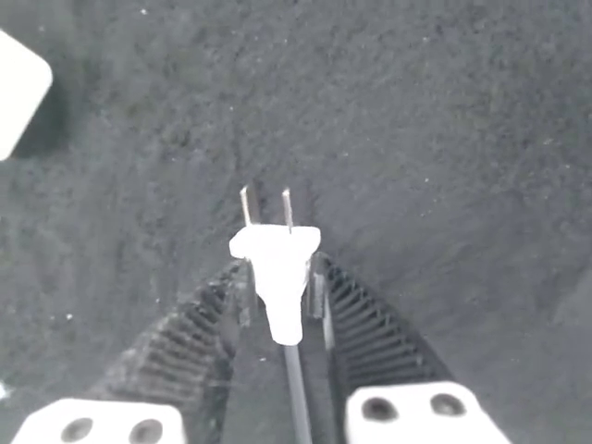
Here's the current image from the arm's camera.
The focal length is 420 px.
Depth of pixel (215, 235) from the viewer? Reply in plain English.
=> From the lens, pixel (215, 235) is about 0.123 metres away.
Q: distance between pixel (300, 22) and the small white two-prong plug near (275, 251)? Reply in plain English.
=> distance from pixel (300, 22) to the small white two-prong plug near (275, 251) is roughly 0.061 metres
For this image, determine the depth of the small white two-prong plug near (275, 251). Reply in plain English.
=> The distance between the lens and the small white two-prong plug near (275, 251) is 0.117 metres.
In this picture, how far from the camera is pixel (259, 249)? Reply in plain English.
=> As far as I can tell, pixel (259, 249) is 0.117 metres from the camera.
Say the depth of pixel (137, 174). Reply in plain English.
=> The estimated depth of pixel (137, 174) from the camera is 0.116 metres.
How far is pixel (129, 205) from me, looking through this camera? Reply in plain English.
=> The estimated depth of pixel (129, 205) from the camera is 0.118 metres.
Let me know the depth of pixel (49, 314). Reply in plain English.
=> The camera sees pixel (49, 314) at a depth of 0.125 metres.
